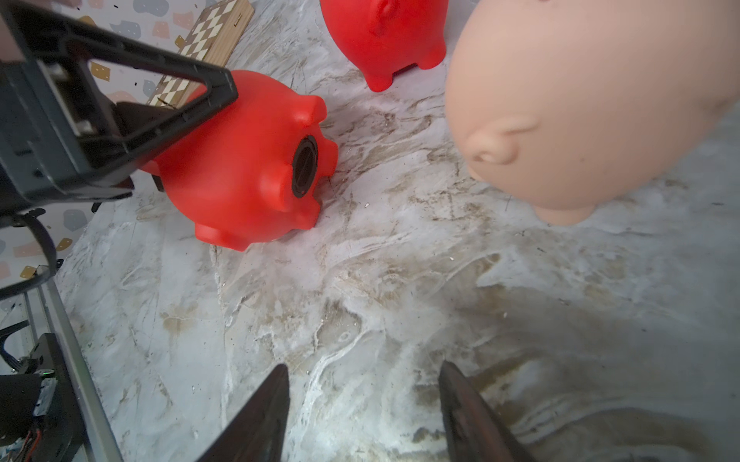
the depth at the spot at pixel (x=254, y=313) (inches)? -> 8.5 inches
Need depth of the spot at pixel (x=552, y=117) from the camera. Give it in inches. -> 3.3 inches
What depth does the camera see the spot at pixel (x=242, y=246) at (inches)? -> 7.5 inches
